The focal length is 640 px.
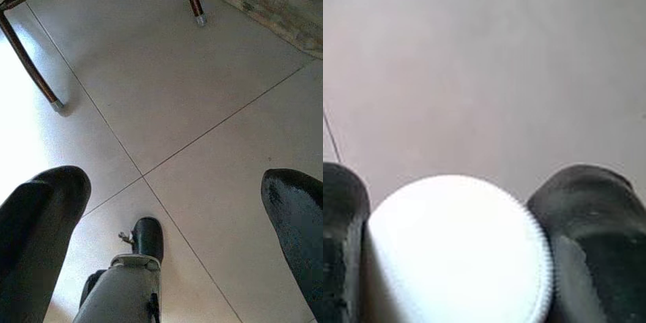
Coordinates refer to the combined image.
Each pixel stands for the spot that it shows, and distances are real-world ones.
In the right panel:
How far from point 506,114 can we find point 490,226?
575 mm

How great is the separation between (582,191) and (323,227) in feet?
0.119

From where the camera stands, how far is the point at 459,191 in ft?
0.303

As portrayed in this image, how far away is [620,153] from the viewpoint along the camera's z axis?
64.4 cm

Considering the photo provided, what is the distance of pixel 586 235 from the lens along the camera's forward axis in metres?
0.078

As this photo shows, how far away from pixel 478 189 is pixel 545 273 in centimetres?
1.6

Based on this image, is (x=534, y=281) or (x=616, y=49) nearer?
(x=534, y=281)

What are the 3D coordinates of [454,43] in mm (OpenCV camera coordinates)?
(-31, -122, 669)

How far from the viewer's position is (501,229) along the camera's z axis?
0.286 feet

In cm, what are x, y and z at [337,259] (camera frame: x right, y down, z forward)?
(-1.6, 1.1, 7.1)

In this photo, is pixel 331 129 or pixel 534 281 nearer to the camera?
pixel 534 281

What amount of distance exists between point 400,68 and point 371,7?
0.076 meters

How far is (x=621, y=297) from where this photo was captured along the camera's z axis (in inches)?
2.66

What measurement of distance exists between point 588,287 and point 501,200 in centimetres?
2.2

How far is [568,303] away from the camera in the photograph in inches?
3.09

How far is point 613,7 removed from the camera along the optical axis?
2.123 ft

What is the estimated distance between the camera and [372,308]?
3.29 inches

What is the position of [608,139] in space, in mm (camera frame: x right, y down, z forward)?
(119, -21, 645)

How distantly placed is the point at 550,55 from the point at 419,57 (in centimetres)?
13.4

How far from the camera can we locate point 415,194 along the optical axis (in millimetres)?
92
